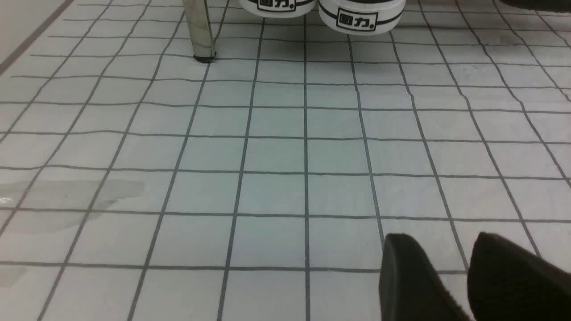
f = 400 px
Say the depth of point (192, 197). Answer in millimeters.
277 mm
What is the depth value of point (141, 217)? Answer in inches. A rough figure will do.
10 in
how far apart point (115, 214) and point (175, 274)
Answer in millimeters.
65 mm
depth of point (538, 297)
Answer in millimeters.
90 mm
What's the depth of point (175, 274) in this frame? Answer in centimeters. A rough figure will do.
23 cm
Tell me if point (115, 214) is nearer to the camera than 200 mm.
no
